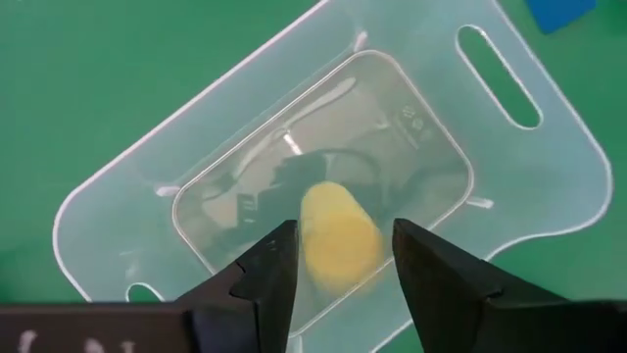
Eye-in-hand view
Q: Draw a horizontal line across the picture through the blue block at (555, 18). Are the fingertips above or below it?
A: below
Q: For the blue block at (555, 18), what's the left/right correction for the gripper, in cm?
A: 14.7 centimetres to the right
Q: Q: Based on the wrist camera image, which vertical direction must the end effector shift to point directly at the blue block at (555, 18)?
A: up
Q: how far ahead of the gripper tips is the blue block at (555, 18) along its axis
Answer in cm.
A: ~13.4 centimetres
